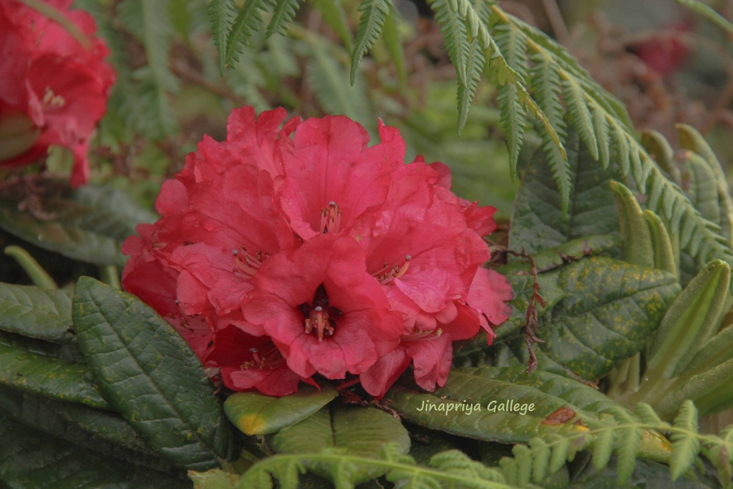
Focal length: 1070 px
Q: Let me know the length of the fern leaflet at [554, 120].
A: 5.8 cm.
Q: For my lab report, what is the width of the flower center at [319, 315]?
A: 1.2 cm.
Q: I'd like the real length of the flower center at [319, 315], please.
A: 1.7 cm.
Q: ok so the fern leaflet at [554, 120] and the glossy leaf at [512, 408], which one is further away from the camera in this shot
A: The fern leaflet.
